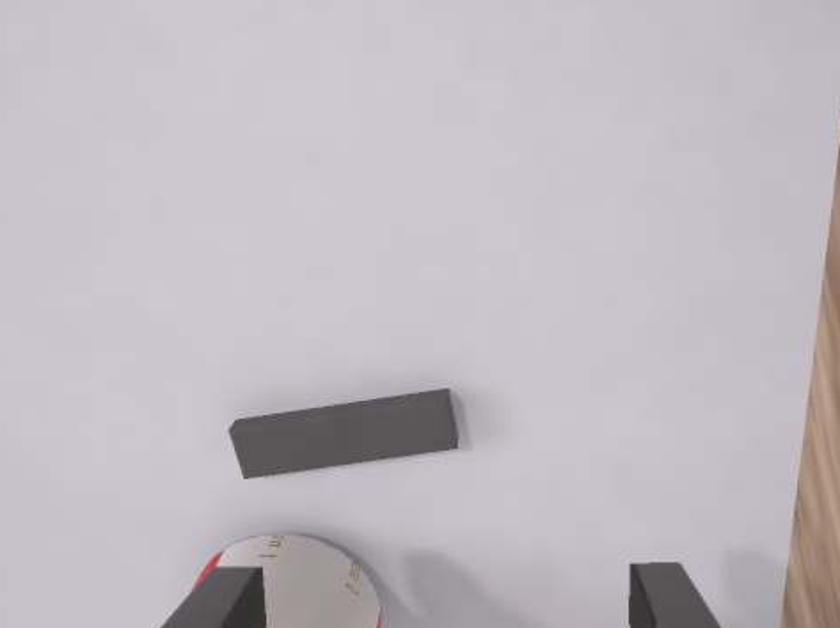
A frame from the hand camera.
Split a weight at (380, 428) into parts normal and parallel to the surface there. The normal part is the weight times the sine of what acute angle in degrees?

90

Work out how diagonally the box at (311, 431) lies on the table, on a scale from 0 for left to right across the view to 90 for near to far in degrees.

11

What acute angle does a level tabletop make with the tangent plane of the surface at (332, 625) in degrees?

90

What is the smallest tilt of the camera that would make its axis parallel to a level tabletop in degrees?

70

